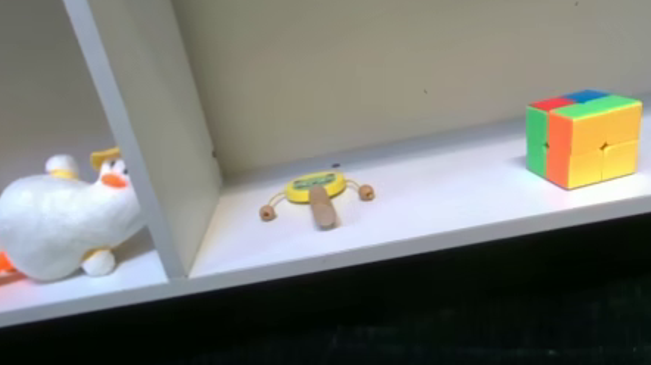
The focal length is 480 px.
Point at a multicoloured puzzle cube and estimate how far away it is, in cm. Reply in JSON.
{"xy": [583, 124], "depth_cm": 30.4}
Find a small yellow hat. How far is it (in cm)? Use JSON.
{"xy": [105, 155], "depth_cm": 34.4}
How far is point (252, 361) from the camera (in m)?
0.373
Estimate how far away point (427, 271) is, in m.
0.429
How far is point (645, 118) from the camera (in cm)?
41.0
